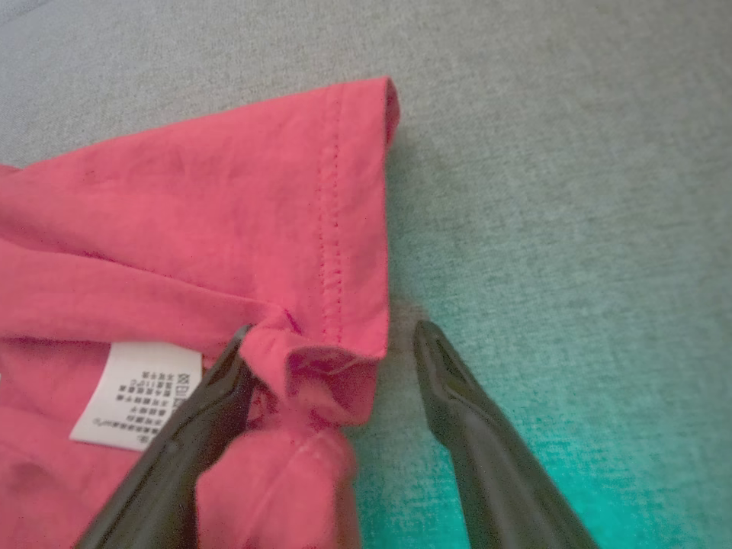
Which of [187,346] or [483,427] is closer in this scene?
[483,427]

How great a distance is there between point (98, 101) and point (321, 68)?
0.341 ft

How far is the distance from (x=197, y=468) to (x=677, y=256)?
11.7 centimetres

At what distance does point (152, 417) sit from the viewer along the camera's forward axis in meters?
0.09

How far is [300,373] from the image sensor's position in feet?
0.28

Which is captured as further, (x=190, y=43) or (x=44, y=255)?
(x=190, y=43)

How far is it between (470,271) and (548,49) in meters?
0.08

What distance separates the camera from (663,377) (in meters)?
0.08

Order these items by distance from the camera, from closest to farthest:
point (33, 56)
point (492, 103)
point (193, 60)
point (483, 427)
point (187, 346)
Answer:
point (483, 427), point (187, 346), point (492, 103), point (193, 60), point (33, 56)

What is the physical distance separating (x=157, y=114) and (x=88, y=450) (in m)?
0.13

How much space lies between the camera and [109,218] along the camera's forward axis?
0.11m

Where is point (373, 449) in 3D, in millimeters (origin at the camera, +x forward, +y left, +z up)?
(88, -2, -43)

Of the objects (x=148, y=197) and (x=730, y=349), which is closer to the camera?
(x=730, y=349)

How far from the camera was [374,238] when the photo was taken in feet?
0.32

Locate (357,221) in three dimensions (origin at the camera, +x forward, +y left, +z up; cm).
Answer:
(9.8, 0.2, 1.3)

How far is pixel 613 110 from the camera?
11.6cm

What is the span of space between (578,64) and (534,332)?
0.09 meters

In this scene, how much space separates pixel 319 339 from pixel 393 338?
0.02 meters

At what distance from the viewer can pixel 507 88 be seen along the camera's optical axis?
12.6cm

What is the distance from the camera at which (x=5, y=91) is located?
190mm

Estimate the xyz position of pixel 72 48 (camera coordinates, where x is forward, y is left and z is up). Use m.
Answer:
(0.195, 0.160, 0.124)

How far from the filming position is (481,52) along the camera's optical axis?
0.440ft

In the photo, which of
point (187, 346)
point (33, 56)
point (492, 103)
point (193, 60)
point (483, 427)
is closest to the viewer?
point (483, 427)
